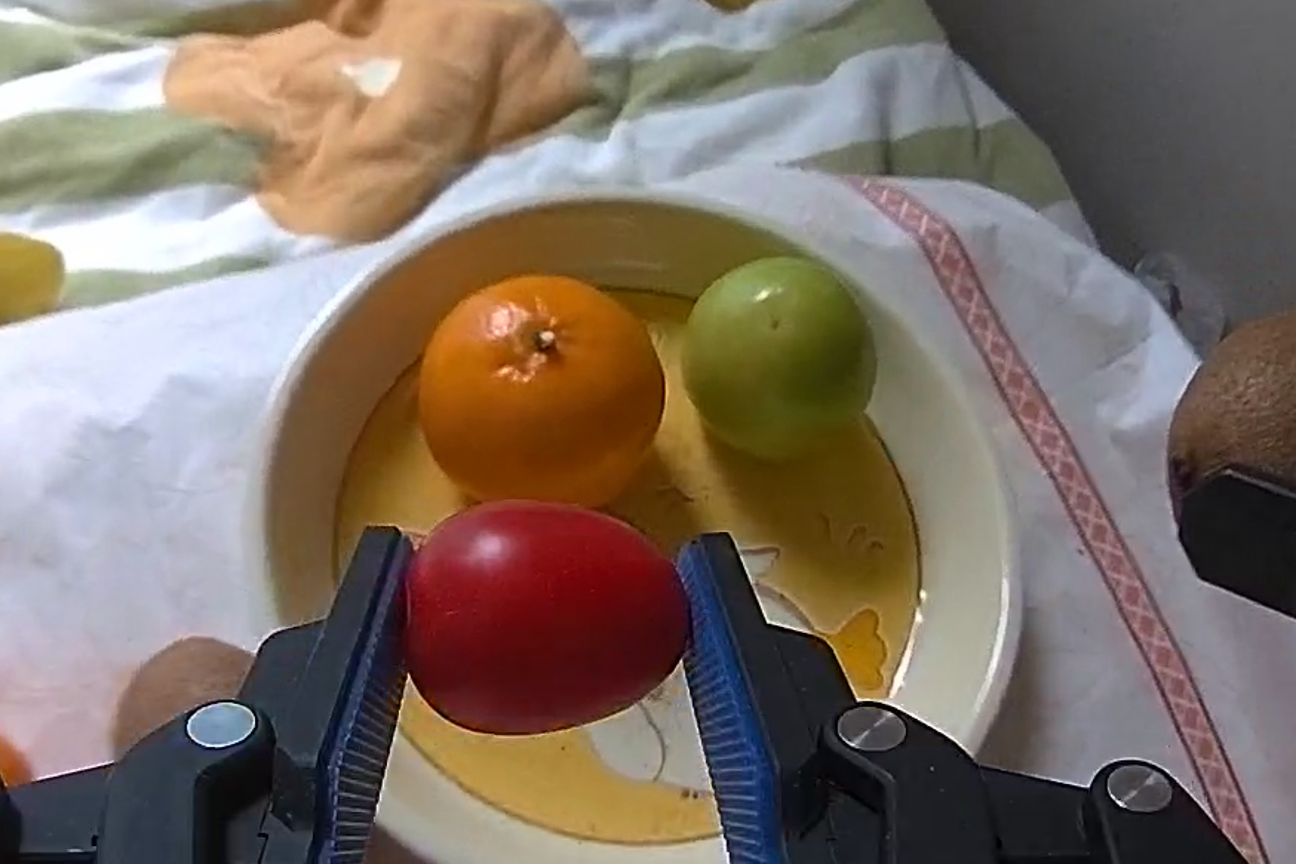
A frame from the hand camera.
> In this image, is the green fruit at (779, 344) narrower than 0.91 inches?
no
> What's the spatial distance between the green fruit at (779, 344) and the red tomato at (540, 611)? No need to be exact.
5 inches
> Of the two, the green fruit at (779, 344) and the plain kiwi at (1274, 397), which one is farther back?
the green fruit
